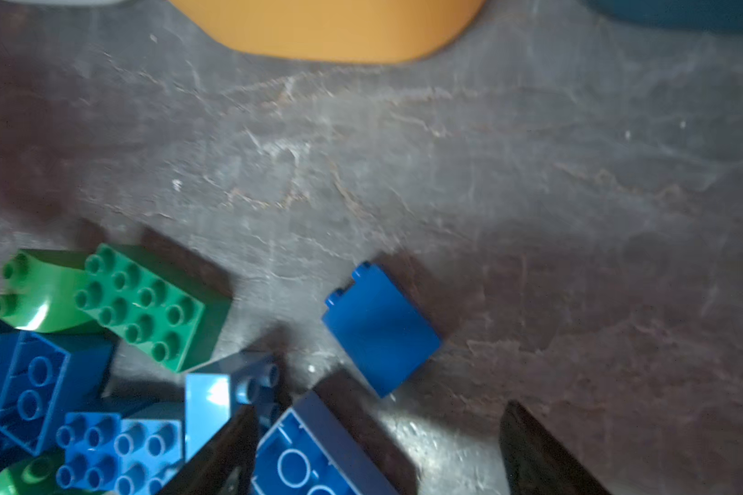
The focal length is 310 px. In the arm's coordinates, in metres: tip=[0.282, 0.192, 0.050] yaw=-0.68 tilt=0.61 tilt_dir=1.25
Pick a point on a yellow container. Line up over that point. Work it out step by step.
Yellow container: pixel (330, 22)
Spot straight below the gripper: (387, 396)
Offset right in the image ≈ -0.014 m
Offset up in the image ≈ 0.125 m
Image right, in the arm's axes = (cos(yaw), sin(yaw)) = (cos(-0.68), sin(-0.68)) = (0.778, -0.629)
Image up, in the arm's axes = (-sin(yaw), cos(yaw)) = (0.629, 0.778)
Move = offset right × image right + offset up × image up = -0.014 × (0.778, -0.629) + 0.125 × (0.629, 0.778) = (0.068, 0.106) m
Target = tip + move = (0.282, 0.192) + (0.068, 0.106) = (0.350, 0.298) m
Length of the move = √(0.068² + 0.106²) = 0.126 m
Lined up to begin with (within 0.02 m)? 0.126 ≥ 0.02, so no
